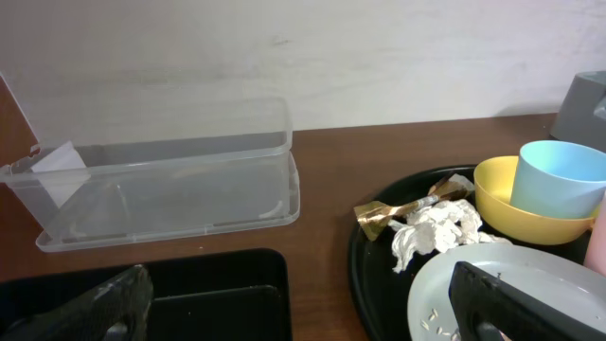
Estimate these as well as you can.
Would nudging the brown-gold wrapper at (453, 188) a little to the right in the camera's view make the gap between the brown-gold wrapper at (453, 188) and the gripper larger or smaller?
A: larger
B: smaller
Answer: A
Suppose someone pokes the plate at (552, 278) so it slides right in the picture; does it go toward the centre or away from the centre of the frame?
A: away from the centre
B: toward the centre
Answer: A
